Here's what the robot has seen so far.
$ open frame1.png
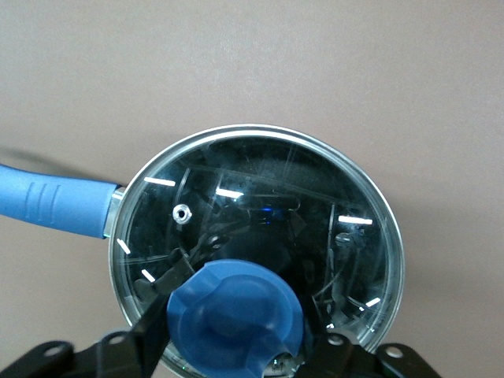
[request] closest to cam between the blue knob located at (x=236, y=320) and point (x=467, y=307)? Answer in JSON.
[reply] {"result": "blue knob located at (x=236, y=320)"}
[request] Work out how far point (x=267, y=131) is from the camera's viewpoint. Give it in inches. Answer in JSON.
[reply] {"result_in": 6.2}
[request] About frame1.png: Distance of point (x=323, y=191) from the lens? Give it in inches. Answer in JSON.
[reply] {"result_in": 6.8}
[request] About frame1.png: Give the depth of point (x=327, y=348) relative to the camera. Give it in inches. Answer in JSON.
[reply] {"result_in": 4.2}
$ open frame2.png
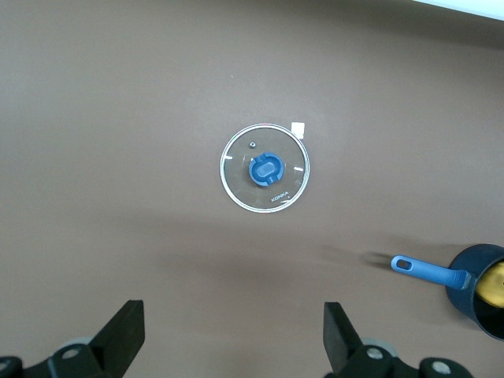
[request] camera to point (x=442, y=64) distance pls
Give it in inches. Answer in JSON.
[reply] {"result_in": 23.0}
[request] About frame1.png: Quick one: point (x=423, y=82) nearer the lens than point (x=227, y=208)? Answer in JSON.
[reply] {"result": false}
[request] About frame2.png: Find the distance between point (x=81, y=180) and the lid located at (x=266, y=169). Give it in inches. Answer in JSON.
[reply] {"result_in": 13.9}
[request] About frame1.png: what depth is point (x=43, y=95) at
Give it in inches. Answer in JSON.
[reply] {"result_in": 10.2}
